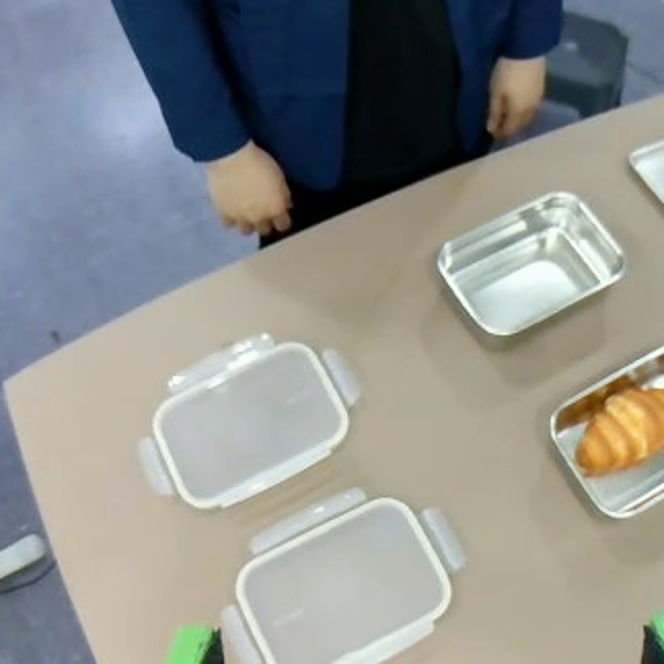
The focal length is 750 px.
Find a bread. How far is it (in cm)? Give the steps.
Location: (638, 422)
Opposite edges: (605, 401), (656, 452)
Apparent span = sqrt((656 - 605)^2 + (452 - 401)^2) = 72 px
Actual span ≈ 7.2 cm
Depth = focal length * actual span / apparent span = 750 * 7.2 / 72 = 75.0 cm
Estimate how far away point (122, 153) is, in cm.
196.6
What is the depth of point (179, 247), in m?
1.85
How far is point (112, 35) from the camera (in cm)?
216.9
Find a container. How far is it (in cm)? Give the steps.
Location: (342, 586)
Opposite edges: (302, 513), (377, 662)
Apparent span = sqrt((377 - 302)^2 + (662 - 513)^2) = 167 px
Actual span ≈ 16.1 cm
Depth = focal length * actual span / apparent span = 750 * 16.1 / 167 = 72.3 cm
